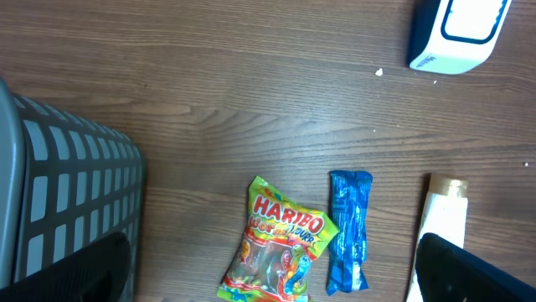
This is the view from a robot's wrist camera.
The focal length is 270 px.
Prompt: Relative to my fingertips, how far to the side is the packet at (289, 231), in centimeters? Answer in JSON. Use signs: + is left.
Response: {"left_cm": -2.8}

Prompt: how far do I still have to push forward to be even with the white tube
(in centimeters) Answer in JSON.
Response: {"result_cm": 23.7}

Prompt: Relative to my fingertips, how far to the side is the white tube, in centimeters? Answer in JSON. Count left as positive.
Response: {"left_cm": -24.8}

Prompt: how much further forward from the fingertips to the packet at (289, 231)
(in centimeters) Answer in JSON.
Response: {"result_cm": 21.7}

